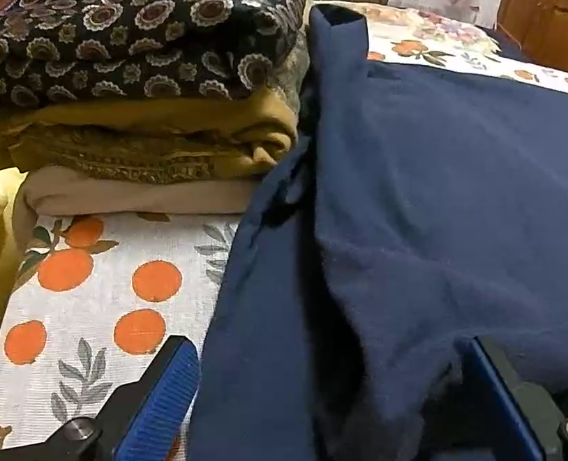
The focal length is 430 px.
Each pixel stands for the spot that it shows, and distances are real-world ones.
distance the point at 158,432 to the point at 208,174:
11.8 centimetres.
the point at 195,432–the point at 259,85 distance:
12.6 centimetres.
point-to-point distance the point at 178,435–the point at 334,210:
9.6 centimetres.
the point at 195,432 range from camera:
12.3 centimetres.
camera depth of the point at 334,210:
16.0 centimetres.
nearer item, the point at 158,432 vs the point at 208,174:
The point at 158,432.
